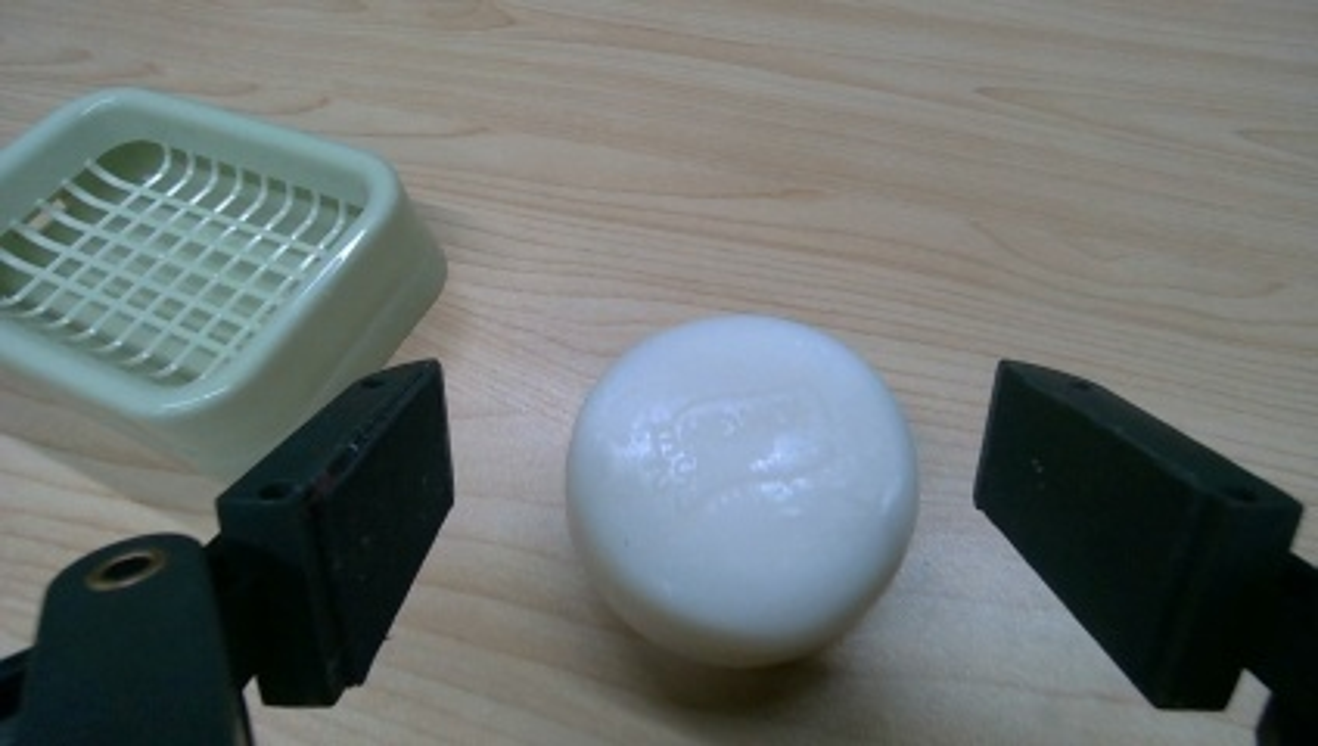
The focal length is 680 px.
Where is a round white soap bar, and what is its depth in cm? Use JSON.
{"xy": [744, 452], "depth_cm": 11.9}
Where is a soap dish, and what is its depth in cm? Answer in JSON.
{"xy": [222, 259], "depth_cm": 18.7}
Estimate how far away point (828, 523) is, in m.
0.11
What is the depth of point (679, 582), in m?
0.11
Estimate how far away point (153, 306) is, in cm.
17.6
